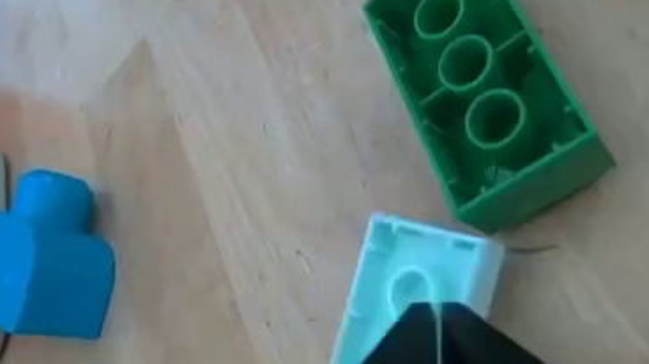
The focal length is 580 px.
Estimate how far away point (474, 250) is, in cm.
11.4
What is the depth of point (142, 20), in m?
0.250
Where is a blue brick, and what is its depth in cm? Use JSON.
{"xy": [30, 257], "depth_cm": 19.5}
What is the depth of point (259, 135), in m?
0.190
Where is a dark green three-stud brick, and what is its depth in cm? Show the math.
Location: (487, 80)
Opposite edges: (414, 123), (541, 45)
Apparent size = √((541 - 414)² + (123 - 45)²) = 149 px
Actual size ≈ 3.0 cm
Distance from the camera = focal length · actual size / apparent size = 580 · 3.0 / 149 = 11.7 cm
